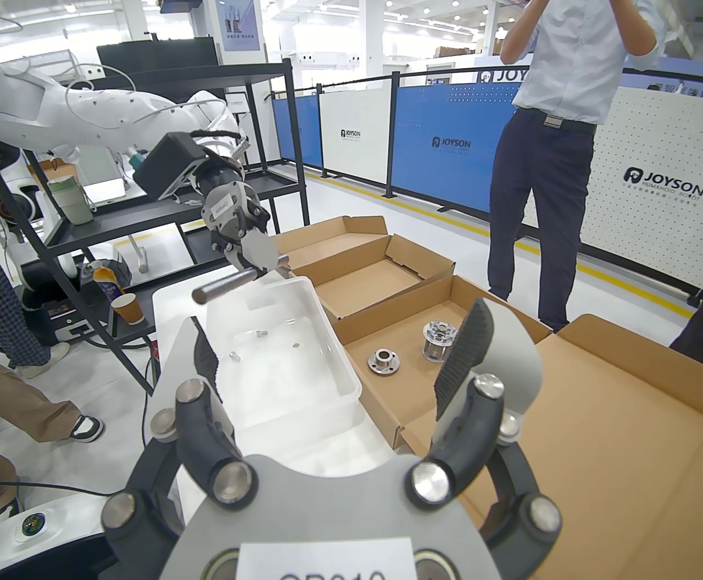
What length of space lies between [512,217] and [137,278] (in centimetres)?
223.9

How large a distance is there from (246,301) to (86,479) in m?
0.96

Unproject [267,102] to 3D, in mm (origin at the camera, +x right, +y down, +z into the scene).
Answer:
(-1099, -2607, 3622)

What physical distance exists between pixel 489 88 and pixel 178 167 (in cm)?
234.5

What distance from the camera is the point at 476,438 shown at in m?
0.06

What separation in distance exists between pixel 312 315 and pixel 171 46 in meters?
2.99

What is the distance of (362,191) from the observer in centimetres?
321.4

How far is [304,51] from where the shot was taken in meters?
3.94

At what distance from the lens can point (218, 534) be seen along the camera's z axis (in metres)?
0.05

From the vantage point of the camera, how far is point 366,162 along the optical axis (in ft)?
9.84

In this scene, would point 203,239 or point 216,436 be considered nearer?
point 216,436

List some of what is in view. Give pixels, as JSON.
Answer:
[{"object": "clear plastic tub", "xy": [329, 352]}]

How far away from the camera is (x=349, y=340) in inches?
20.59

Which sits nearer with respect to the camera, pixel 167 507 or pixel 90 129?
pixel 167 507

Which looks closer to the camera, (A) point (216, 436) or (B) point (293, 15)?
(A) point (216, 436)

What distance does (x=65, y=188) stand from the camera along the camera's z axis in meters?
0.73

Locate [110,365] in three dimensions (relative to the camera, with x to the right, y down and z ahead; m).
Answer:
(-1.116, 0.372, 1.214)

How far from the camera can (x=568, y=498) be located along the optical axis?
253mm
